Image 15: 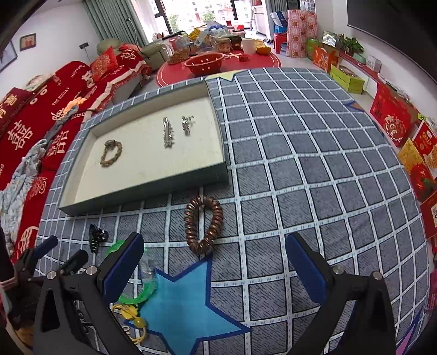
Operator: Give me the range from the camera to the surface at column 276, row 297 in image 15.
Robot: Roughly 4.8 inches from the viewpoint.
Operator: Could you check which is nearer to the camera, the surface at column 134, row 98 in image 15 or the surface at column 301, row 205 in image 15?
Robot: The closer one is the surface at column 301, row 205 in image 15.
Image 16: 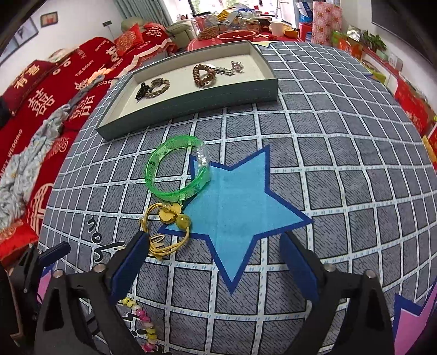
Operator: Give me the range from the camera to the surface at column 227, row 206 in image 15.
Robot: 7.0 inches from the camera.
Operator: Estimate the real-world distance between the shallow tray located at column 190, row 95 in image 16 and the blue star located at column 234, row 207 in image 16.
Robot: They're about 5.8 inches apart.
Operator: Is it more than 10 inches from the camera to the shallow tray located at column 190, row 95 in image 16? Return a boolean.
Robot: false
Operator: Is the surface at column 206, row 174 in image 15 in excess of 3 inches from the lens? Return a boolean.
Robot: true
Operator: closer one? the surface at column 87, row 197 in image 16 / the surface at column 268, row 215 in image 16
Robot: Pretty sure it's the surface at column 268, row 215 in image 16.
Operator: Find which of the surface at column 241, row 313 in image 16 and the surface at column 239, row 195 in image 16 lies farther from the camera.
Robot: The more distant is the surface at column 239, row 195 in image 16.
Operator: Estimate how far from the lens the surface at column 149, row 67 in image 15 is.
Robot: Its depth is about 67.9 inches.
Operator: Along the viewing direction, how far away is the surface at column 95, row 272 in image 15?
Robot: It's 2.4 inches away.
